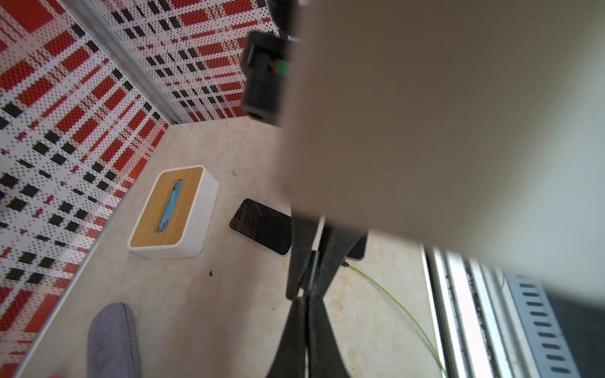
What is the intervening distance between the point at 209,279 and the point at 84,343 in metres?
0.247

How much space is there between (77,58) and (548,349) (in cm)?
99.7

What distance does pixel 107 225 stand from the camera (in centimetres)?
54.1

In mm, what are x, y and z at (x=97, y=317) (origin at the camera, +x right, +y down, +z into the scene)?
(-362, 213, 369)

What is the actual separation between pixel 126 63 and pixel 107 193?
1.114ft

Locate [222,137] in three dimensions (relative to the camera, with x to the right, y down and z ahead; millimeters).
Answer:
(-243, -135, 620)

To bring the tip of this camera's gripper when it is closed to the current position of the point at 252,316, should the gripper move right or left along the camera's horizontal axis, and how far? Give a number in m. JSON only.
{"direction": "left", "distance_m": 0.089}

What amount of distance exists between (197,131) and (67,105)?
27.3 centimetres

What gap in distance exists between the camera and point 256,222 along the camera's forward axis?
1.428 ft

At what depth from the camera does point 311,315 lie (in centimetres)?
7.9

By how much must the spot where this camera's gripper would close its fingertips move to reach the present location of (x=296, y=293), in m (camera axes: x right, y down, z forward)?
(-0.005, -0.001, 0.010)

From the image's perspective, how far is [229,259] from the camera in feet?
1.364

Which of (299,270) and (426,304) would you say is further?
(426,304)

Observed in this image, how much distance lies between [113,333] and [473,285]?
0.570 meters

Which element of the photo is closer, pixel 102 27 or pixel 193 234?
pixel 193 234

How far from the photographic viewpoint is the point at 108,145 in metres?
0.576

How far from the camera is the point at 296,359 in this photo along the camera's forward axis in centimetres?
6.2

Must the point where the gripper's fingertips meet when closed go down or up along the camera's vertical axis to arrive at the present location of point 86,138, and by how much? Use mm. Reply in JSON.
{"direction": "up", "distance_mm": 164}

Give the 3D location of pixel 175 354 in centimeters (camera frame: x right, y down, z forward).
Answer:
(-21.3, 25.8, 34.8)

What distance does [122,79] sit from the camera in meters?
0.601

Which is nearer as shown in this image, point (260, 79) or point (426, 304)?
point (260, 79)

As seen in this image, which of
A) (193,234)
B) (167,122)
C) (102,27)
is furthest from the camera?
(167,122)

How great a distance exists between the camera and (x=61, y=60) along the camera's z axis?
18.84 inches

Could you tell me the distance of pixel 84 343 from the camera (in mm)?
390

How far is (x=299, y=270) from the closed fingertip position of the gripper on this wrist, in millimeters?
15

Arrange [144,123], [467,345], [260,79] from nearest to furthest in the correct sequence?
1. [260,79]
2. [467,345]
3. [144,123]

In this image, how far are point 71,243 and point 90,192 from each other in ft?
0.389
